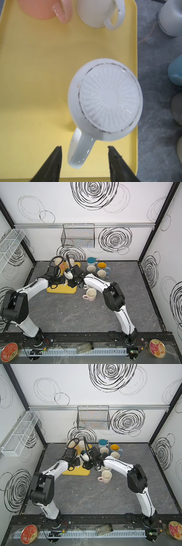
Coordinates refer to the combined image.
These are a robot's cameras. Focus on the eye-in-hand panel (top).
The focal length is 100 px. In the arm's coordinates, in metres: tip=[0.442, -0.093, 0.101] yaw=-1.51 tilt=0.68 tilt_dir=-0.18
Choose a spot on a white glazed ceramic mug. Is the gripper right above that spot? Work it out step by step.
White glazed ceramic mug: at (107, 97)
Where the gripper would land: (83, 149)
Offset right in the picture ~ 0.028 m
Offset up in the picture ~ 0.048 m
Picture right, in the arm's axes = (cos(yaw), sin(yaw)) = (cos(-1.51), sin(-1.51)) = (0.061, -0.998)
Picture up, in the arm's axes = (-sin(yaw), cos(yaw)) = (0.998, 0.061)
Move = offset right * picture right + offset up * picture up = 0.028 * (0.061, -0.998) + 0.048 * (0.998, 0.061) = (0.050, -0.025) m
Target = tip + move = (0.442, -0.093) + (0.050, -0.025) = (0.492, -0.118) m
Length of the move = sqrt(0.050**2 + (-0.025)**2) = 0.056 m
Lined up (within 0.02 m)? 0.056 >= 0.02, so no
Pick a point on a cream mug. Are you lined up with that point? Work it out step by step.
Cream mug: at (95, 12)
Where the gripper would land: (83, 149)
Offset right in the picture ~ 0.032 m
Offset up in the picture ~ 0.205 m
Picture right, in the arm's axes = (cos(yaw), sin(yaw)) = (cos(-1.51), sin(-1.51)) = (0.061, -0.998)
Picture up, in the arm's axes = (-sin(yaw), cos(yaw)) = (0.998, 0.061)
Move = offset right * picture right + offset up * picture up = 0.032 * (0.061, -0.998) + 0.205 * (0.998, 0.061) = (0.207, -0.019) m
Target = tip + move = (0.442, -0.093) + (0.207, -0.019) = (0.649, -0.112) m
Length of the move = sqrt(0.207**2 + (-0.019)**2) = 0.208 m
Lined up (within 0.02 m)? 0.208 >= 0.02, so no
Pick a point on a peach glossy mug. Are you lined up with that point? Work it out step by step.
Peach glossy mug: at (38, 9)
Where the gripper would land: (83, 149)
Offset right in the picture ~ -0.071 m
Offset up in the picture ~ 0.205 m
Picture right, in the arm's axes = (cos(yaw), sin(yaw)) = (cos(-1.51), sin(-1.51)) = (0.061, -0.998)
Picture up, in the arm's axes = (-sin(yaw), cos(yaw)) = (0.998, 0.061)
Move = offset right * picture right + offset up * picture up = -0.071 * (0.061, -0.998) + 0.205 * (0.998, 0.061) = (0.200, 0.083) m
Target = tip + move = (0.442, -0.093) + (0.200, 0.083) = (0.642, -0.010) m
Length of the move = sqrt(0.200**2 + 0.083**2) = 0.217 m
Lined up (within 0.02 m)? 0.217 >= 0.02, so no
